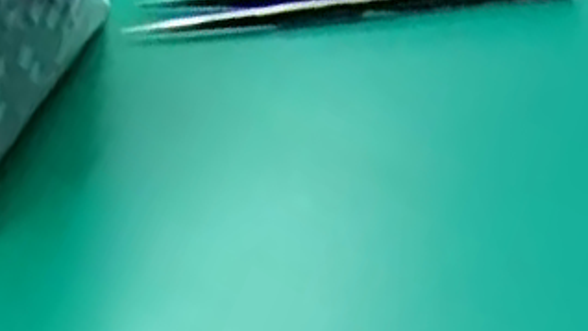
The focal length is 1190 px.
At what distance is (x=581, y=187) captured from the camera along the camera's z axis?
430 millimetres

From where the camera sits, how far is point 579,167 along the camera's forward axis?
1.386 ft

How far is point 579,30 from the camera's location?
1.200 feet

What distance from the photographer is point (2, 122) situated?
30.0 centimetres

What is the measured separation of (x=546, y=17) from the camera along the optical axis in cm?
36.0

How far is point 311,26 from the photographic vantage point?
359 millimetres

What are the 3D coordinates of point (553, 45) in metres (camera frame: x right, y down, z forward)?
(0.082, -0.038, 0.371)

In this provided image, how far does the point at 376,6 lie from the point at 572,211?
0.13 metres

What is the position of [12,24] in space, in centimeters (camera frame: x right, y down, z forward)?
(-6.9, -3.5, 29.4)

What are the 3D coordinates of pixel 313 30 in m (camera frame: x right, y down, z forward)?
(0.006, -0.041, 0.361)

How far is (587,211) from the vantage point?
0.44 meters

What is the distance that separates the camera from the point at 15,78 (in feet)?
0.98

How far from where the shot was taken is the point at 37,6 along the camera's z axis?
30.2cm
